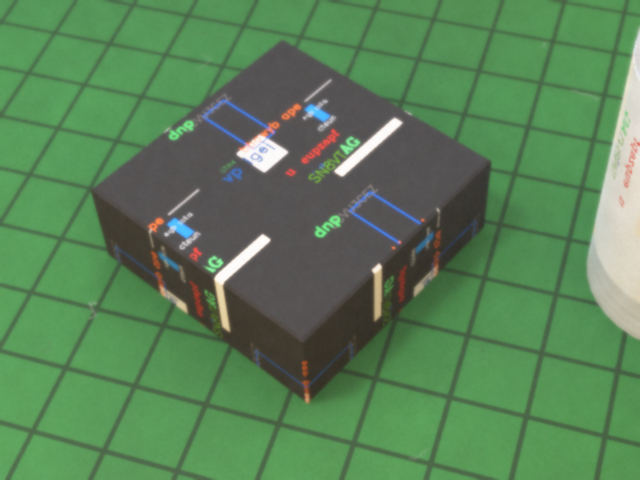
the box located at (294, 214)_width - 81 mm
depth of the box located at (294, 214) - 318 mm
